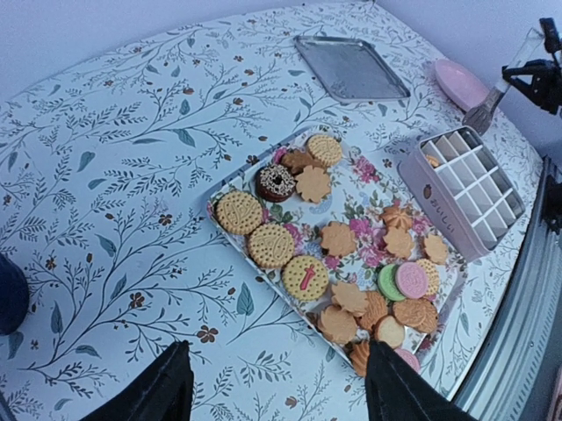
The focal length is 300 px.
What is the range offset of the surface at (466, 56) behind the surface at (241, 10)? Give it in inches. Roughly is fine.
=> 5 inches farther.
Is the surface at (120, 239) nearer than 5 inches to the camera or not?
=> No
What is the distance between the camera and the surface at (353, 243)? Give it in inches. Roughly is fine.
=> 13 inches.
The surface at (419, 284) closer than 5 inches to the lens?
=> No
